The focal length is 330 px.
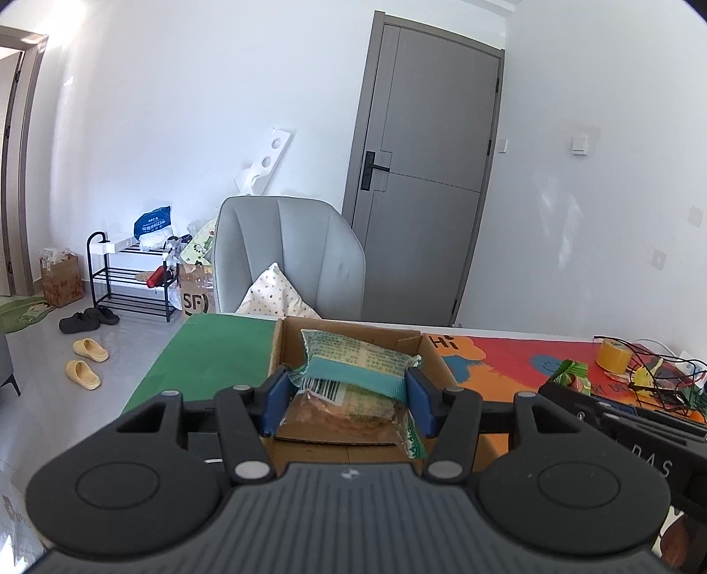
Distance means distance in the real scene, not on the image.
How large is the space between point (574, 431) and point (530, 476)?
3.0 centimetres

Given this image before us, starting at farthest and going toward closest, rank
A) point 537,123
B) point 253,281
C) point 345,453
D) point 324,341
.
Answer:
point 537,123, point 253,281, point 345,453, point 324,341

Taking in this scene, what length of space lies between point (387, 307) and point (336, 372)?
6.569 ft

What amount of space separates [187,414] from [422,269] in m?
2.034

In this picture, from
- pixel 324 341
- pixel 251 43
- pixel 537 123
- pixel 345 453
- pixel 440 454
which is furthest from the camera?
pixel 251 43

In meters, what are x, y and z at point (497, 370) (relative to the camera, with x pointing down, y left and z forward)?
(0.119, -0.237, 0.480)

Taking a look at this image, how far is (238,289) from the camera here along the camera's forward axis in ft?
2.599

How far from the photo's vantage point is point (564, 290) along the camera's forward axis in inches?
45.24

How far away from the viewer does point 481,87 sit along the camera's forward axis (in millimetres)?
1633

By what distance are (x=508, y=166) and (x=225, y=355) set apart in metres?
1.799

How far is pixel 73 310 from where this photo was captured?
1.641m

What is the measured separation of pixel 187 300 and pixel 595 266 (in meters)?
1.931

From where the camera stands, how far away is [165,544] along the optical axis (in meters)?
0.035

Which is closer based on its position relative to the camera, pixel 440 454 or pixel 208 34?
pixel 440 454

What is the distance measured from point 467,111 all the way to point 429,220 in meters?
0.746

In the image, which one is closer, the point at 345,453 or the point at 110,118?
the point at 345,453

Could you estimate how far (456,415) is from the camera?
0.084m

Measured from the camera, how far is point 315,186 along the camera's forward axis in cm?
180.4

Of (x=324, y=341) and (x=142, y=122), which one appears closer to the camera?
(x=324, y=341)

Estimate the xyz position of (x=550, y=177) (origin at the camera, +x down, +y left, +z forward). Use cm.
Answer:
(-54.8, -93.1, 125.1)

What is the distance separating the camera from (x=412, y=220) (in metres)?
1.925

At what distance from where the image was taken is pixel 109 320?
161.5 centimetres

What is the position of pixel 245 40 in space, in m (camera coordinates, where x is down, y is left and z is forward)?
(-1.498, 0.608, 1.432)
